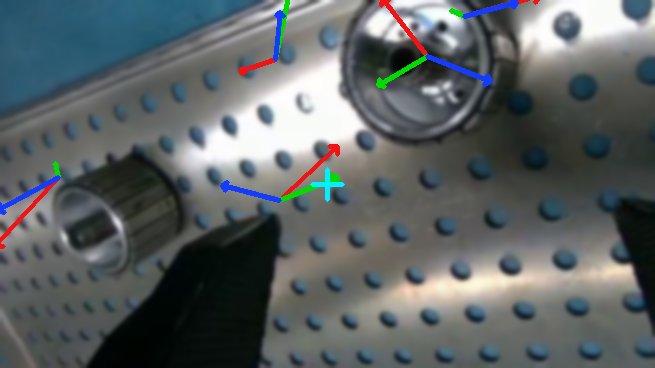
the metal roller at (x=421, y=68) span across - 47 millimetres
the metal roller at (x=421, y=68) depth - 141 millimetres
